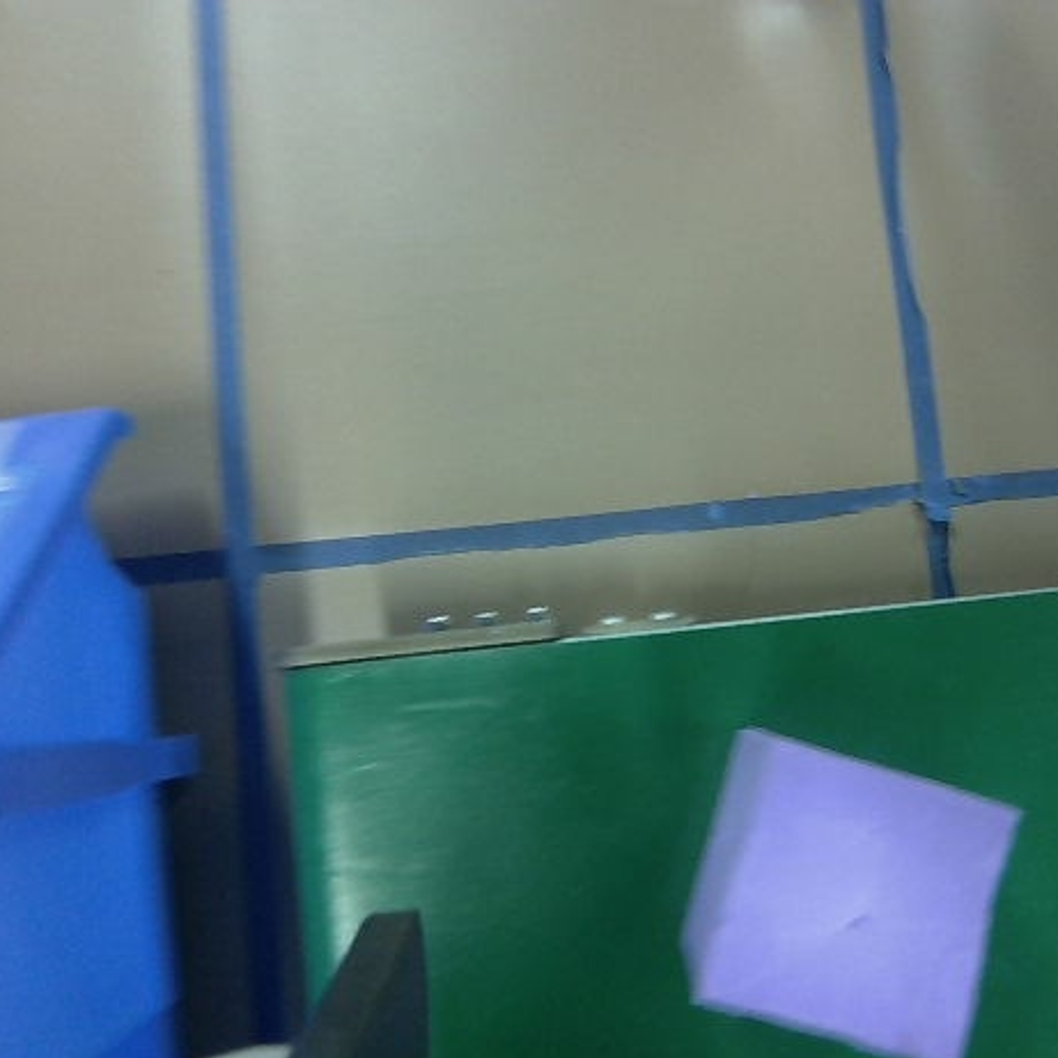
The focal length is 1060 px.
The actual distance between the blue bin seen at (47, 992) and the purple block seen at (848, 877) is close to 20 centimetres.
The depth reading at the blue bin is 26 centimetres.
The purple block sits 29 centimetres from the camera.
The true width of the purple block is 8 centimetres.
